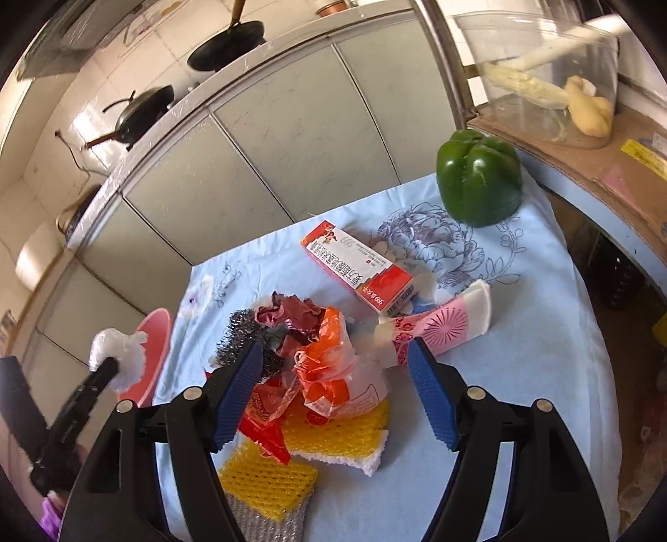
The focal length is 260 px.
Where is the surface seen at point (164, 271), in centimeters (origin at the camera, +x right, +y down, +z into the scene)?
(-64.0, -1.2, 82.1)

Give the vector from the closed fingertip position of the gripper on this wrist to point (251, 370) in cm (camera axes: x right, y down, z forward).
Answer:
(-3.5, 0.3, -3.2)

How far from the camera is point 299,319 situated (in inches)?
7.53

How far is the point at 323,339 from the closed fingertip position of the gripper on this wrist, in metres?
0.03

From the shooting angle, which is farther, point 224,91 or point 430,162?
point 430,162

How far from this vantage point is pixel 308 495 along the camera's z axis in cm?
13.7

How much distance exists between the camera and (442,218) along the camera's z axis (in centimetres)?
24.9

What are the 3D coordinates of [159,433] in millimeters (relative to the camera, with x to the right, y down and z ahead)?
(-57, 52, 57)

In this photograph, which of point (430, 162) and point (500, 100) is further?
point (430, 162)

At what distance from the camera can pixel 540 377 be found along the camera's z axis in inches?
4.90

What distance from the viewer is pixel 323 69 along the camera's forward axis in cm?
55.7

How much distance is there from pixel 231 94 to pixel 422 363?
2.491 feet

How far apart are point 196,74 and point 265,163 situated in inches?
29.88

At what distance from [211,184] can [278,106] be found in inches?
12.15

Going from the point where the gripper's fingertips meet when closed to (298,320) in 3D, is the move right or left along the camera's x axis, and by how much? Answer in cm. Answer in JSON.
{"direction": "left", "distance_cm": 2.8}

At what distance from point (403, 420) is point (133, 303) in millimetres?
1145

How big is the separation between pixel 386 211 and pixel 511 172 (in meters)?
0.15

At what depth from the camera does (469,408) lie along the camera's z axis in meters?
0.07

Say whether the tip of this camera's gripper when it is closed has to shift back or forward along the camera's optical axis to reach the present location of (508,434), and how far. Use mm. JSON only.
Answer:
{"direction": "back", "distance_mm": 74}

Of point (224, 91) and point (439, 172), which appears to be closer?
point (439, 172)

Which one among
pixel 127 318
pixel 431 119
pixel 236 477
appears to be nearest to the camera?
pixel 236 477

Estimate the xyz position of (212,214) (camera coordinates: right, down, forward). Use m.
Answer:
(-0.394, -0.198, 0.754)

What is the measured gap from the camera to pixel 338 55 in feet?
1.75

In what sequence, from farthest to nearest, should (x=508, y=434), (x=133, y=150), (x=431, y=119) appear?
(x=431, y=119), (x=133, y=150), (x=508, y=434)

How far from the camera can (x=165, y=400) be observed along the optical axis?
26.8cm

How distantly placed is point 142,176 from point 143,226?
17.8 centimetres

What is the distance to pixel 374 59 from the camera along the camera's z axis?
1.833 feet
